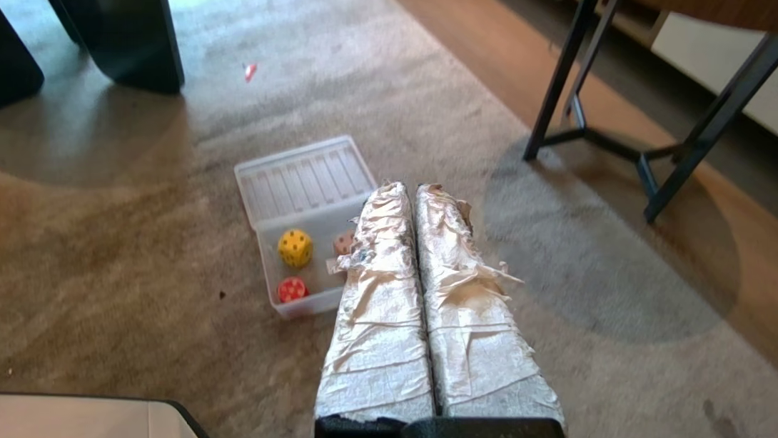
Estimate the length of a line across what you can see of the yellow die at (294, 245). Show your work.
True size ~ 6.8 cm
Edge pixels: (291, 266), (298, 229)
Size in pixels = sqrt((298 - 291)**2 + (266 - 229)**2) = 38 px
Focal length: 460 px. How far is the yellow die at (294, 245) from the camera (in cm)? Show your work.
Distance = focal length * true size / size in pixels = 460 * 6.8 / 38 = 82.3 cm
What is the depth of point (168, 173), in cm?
101.1
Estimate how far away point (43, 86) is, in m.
1.179
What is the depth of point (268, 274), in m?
0.790
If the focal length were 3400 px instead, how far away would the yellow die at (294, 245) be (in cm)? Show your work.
Distance = focal length * true size / size in pixels = 3400 * 6.8 / 38 = 608.4 cm
